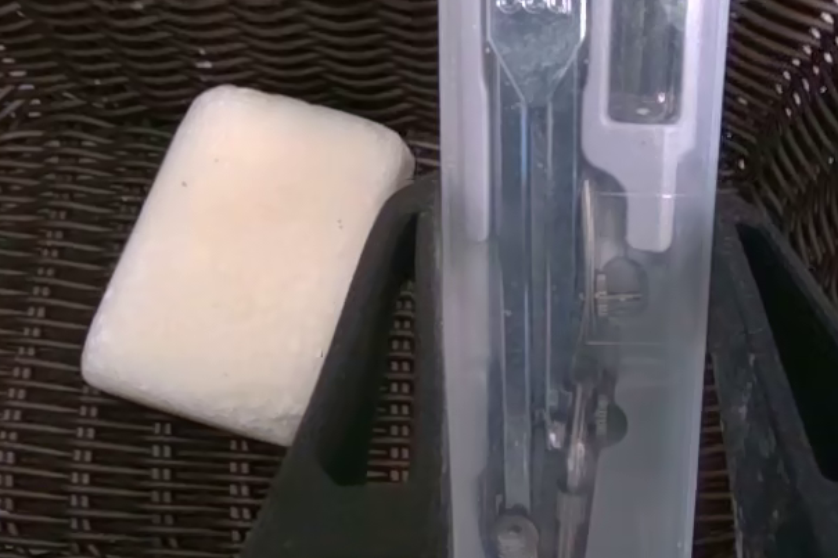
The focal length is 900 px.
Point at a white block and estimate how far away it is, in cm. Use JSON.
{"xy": [281, 175], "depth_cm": 23.0}
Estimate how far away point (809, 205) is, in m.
0.230
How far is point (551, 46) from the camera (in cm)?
13.4
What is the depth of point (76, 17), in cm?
23.9
